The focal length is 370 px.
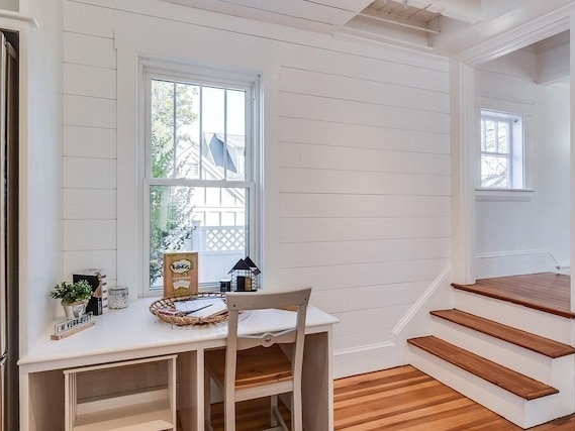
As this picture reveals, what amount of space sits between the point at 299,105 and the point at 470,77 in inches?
62.4

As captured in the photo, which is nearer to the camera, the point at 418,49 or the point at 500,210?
the point at 418,49

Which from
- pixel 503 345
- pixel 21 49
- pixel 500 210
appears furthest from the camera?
pixel 500 210

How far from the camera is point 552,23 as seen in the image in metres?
2.47

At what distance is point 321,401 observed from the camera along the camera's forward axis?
6.27 ft

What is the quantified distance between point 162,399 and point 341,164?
186cm

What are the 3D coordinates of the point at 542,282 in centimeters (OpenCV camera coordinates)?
(222, 58, 328)

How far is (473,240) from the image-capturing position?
311 centimetres

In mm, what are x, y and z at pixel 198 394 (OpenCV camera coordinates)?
(-398, 798, 1644)

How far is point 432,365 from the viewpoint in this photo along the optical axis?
277 centimetres

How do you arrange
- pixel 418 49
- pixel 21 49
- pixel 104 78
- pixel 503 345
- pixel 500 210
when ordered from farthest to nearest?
pixel 500 210
pixel 418 49
pixel 503 345
pixel 104 78
pixel 21 49

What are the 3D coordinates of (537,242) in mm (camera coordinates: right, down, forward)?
(2494, 273, 3766)

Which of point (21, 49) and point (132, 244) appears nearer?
point (21, 49)

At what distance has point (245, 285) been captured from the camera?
2.24 m

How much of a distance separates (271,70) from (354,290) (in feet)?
5.46

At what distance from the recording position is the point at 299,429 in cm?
179

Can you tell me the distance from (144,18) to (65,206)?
1177mm

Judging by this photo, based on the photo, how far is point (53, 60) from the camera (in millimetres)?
1786

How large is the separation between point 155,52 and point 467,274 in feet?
9.37

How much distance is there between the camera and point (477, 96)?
11.2 feet

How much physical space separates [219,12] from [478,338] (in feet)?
9.30

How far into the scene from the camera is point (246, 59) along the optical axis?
7.88 ft

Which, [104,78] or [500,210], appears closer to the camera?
[104,78]
